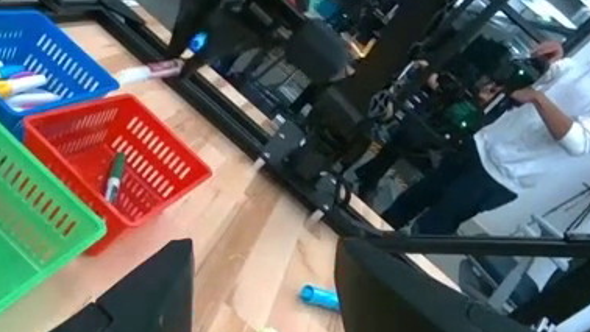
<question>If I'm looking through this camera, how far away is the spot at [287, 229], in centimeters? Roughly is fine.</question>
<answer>About 62 centimeters</answer>
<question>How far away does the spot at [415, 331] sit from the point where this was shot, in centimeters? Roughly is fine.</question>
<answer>About 8 centimeters</answer>
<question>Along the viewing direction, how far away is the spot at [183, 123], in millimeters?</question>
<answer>About 641 millimeters</answer>
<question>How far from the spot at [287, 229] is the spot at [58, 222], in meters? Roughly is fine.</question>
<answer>About 0.35 meters</answer>
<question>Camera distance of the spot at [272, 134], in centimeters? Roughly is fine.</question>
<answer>About 82 centimeters</answer>
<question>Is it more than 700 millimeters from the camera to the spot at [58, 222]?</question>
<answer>No</answer>
